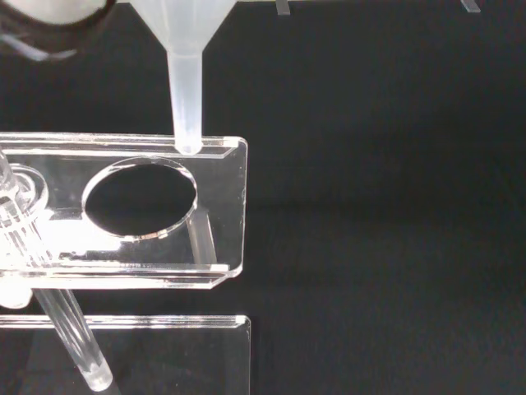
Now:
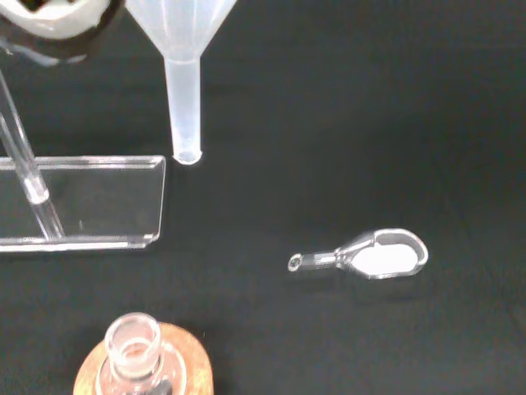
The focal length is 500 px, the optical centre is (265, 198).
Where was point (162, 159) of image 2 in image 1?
[245, 318]
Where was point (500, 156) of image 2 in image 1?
out of view
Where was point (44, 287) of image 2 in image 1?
out of view
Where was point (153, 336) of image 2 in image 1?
out of view
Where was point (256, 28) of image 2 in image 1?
[342, 117]
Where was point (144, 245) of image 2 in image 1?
out of view
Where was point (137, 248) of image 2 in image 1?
out of view
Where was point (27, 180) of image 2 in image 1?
[89, 370]
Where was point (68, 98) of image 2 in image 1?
[133, 220]
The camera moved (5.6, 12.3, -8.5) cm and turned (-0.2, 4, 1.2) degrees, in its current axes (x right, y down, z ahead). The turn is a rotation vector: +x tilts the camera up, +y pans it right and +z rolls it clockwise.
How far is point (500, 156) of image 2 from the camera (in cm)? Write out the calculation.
Same point in image 1: out of view, so can't triangulate
Depth by eye ≈ 49.3 cm
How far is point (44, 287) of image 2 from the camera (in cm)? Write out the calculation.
Same point in image 1: out of view, so can't triangulate
Depth by eye ≈ 36.6 cm
